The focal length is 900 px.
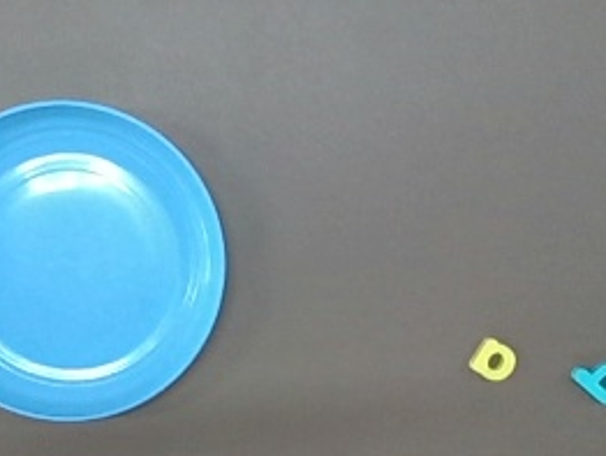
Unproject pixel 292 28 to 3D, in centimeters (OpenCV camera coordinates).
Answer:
(-0.8, -12.3, 57.6)

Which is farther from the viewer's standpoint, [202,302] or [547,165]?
[547,165]

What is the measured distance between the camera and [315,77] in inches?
22.77

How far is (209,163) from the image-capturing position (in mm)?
572

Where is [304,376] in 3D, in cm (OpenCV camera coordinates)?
(0.0, 9.7, 58.2)

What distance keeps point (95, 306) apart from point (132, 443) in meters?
0.094

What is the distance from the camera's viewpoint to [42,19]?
55.9cm

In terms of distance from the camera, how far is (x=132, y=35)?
22.26 inches

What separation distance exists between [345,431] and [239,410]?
2.81 inches

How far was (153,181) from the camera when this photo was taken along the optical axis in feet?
1.840

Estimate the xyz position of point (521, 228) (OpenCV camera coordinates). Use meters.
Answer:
(0.139, 0.001, 0.595)

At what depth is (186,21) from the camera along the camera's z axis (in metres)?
0.569

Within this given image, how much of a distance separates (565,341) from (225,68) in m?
0.282

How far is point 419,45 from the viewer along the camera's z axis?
0.585 metres

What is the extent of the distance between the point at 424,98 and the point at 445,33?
42mm

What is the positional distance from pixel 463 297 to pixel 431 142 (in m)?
0.102

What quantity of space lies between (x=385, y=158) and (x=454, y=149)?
0.044 meters

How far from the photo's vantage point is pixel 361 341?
1.921ft

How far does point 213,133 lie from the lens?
0.572 meters
